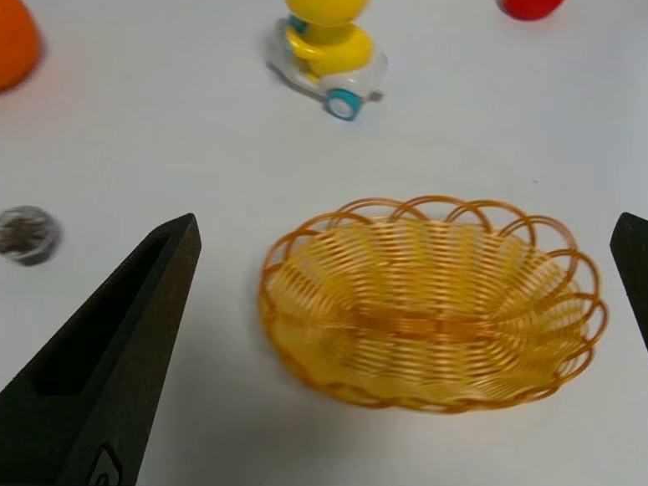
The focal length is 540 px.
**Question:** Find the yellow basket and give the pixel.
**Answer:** (433, 305)

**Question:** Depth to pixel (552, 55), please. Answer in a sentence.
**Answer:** From the viewpoint of this photo, pixel (552, 55) is 16.6 inches away.

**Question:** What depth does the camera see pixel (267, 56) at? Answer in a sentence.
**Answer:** In camera coordinates, pixel (267, 56) has a depth of 16.8 inches.

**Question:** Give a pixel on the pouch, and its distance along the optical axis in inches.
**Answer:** I can't find the pouch in this picture.

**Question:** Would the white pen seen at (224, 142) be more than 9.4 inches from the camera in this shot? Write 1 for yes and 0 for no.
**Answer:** I can't tell, because I don't see any white pen.

